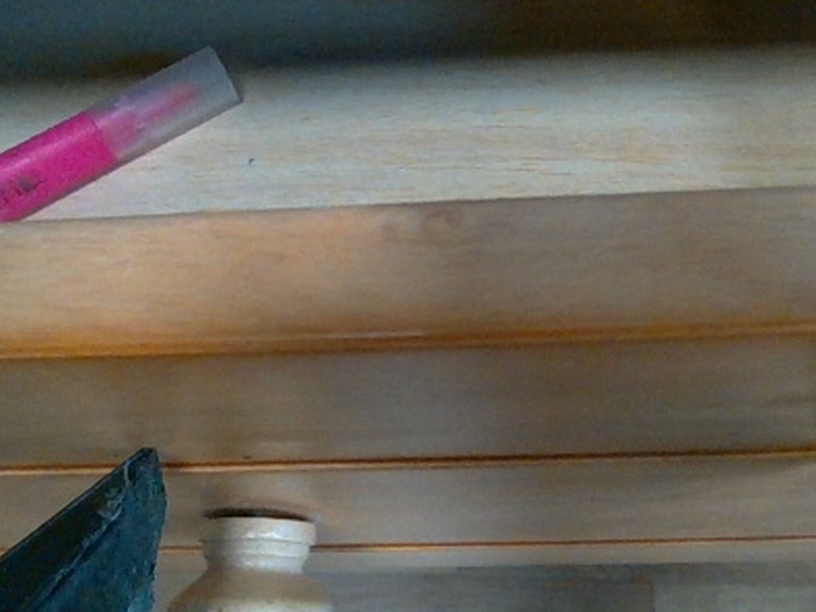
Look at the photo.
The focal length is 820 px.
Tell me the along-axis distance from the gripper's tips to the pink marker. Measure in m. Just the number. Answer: 0.106
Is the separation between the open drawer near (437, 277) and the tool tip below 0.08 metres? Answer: Yes
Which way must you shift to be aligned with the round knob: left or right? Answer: left
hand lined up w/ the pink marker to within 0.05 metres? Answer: No
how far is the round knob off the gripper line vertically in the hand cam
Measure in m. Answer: down by 0.019
